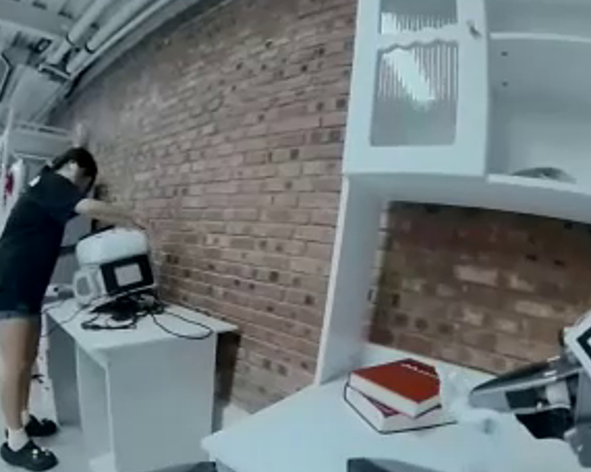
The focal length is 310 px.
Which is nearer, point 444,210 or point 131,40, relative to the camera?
point 444,210

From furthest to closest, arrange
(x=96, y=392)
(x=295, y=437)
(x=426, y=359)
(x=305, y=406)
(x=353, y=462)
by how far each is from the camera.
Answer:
(x=96, y=392) → (x=426, y=359) → (x=305, y=406) → (x=295, y=437) → (x=353, y=462)

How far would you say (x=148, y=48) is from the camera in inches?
75.52

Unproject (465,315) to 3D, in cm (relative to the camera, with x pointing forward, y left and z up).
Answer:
(80.3, -47.9, -20.7)

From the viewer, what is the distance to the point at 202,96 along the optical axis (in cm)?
151.8

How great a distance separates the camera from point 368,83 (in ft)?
2.285

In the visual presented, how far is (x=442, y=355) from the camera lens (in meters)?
0.819

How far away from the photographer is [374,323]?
94.3cm

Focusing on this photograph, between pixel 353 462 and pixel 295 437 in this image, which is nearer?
pixel 353 462

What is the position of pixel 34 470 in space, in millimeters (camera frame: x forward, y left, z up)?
(836, 1138, -958)

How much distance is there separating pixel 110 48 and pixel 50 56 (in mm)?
504

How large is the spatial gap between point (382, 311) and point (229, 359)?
72.0 centimetres

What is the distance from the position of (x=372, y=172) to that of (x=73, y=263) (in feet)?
6.954

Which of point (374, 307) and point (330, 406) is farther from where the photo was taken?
point (374, 307)

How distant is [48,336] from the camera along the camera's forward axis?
4.036 feet

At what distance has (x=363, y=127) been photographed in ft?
2.278

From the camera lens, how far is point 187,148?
1.543 metres

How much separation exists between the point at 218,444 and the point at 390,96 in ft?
2.498

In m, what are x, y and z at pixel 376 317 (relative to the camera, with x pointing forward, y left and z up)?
(0.944, -0.257, -0.251)

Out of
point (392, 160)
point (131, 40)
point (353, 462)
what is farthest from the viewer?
point (131, 40)

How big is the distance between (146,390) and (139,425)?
137 mm

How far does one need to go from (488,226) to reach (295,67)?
2.997 ft

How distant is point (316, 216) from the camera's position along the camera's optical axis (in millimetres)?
1105
